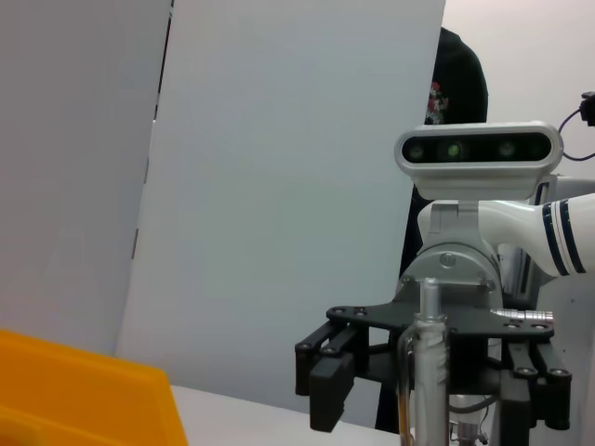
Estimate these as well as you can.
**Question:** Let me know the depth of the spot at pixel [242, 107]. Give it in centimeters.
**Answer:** 81.2

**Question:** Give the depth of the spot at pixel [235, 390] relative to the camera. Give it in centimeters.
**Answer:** 82.2

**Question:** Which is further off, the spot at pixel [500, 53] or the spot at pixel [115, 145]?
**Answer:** spot at pixel [500, 53]

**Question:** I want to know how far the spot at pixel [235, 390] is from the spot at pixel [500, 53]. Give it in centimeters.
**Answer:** 232.4

